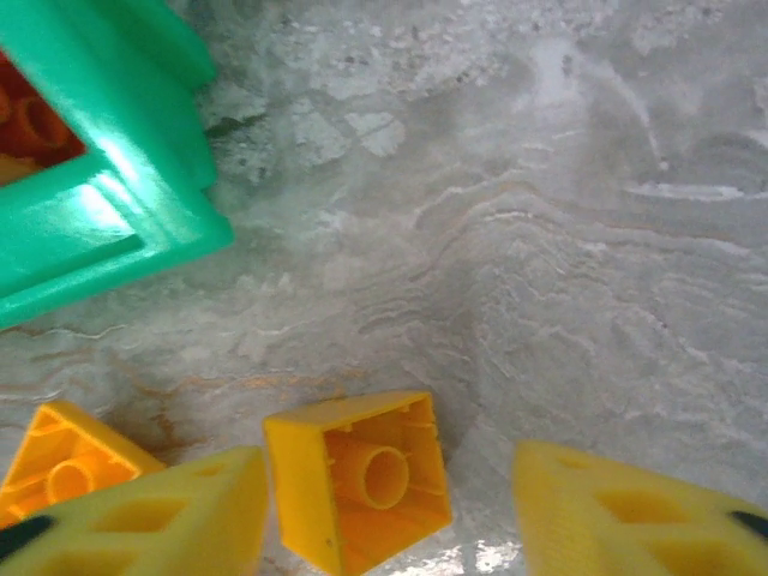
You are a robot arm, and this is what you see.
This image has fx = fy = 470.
**How far left or right should I steer the arm to line up with the yellow brick at (360, 480)?**
6 millimetres left.

**Are you pointing at the green bin at (109, 205) closely enough that the miss is under 50 millimetres? Reply YES or NO.**
NO.

**If the end effector travels 39 millimetres straight along where it's pointed, does it stop short of the green bin at (109, 205)? Reply YES or NO.**
NO.

